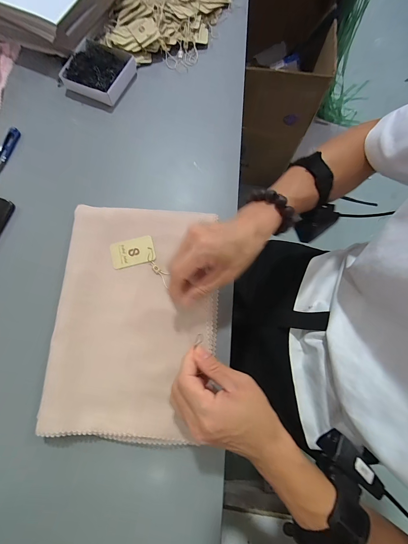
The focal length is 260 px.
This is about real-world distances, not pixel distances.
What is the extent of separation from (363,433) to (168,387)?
236 millimetres

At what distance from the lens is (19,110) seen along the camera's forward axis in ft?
1.494

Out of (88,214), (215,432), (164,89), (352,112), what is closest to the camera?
(215,432)

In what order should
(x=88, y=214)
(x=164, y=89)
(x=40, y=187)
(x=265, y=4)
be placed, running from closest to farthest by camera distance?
1. (x=88, y=214)
2. (x=40, y=187)
3. (x=164, y=89)
4. (x=265, y=4)

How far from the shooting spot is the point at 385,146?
1.031 feet

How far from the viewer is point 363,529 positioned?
25.2 cm

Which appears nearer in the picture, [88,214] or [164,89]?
[88,214]

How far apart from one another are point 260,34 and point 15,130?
1.039m

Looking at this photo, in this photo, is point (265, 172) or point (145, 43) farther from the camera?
point (265, 172)

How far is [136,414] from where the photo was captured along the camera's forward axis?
323 mm

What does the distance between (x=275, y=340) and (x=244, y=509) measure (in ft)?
1.647

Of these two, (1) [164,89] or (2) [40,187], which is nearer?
(2) [40,187]

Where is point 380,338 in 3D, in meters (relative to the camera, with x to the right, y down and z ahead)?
(0.215, 0.083, 0.331)

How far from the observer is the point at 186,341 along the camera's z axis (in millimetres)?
346

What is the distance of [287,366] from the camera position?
0.437 meters

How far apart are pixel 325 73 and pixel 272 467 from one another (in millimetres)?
916

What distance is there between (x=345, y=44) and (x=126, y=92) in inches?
39.11

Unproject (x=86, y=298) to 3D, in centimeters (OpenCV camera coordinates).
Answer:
(-16.4, 3.8, 34.5)

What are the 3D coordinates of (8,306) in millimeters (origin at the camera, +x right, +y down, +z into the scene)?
(-317, 56, 393)

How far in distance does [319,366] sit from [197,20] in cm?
67.1

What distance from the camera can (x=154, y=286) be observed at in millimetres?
366

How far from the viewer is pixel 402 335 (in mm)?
295

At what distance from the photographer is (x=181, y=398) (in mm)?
270
